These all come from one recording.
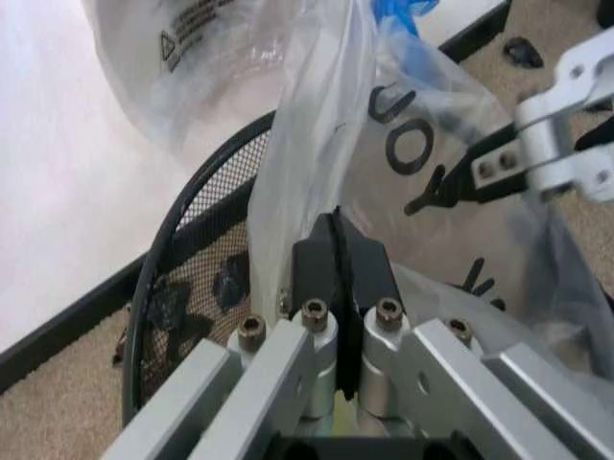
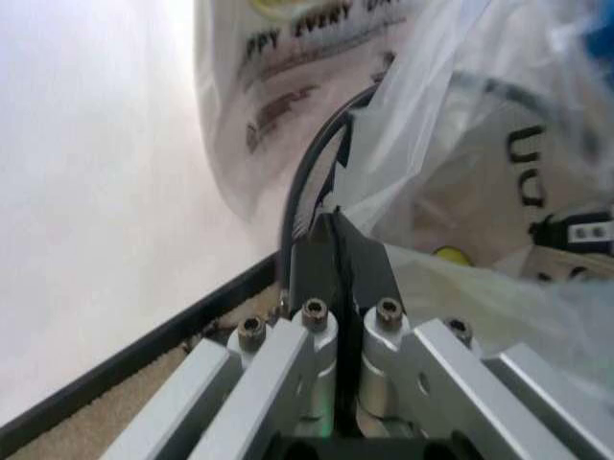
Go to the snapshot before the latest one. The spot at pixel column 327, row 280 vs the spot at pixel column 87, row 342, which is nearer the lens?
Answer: The spot at pixel column 327, row 280 is in front.
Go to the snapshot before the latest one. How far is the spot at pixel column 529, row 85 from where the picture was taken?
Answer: About 0.560 meters.
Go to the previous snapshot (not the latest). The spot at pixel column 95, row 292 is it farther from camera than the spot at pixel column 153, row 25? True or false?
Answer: True.
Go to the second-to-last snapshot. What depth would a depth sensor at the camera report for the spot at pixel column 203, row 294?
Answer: It's about 0.473 meters away.
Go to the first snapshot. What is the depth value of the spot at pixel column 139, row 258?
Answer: Close to 0.456 meters.
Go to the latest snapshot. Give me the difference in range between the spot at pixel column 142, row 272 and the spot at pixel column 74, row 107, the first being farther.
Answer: Looks like 0.132 meters.
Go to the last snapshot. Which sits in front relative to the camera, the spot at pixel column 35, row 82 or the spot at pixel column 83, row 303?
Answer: Should be the spot at pixel column 35, row 82.
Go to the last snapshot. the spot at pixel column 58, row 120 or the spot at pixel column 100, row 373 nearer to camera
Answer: The spot at pixel column 58, row 120 is nearer the lens.
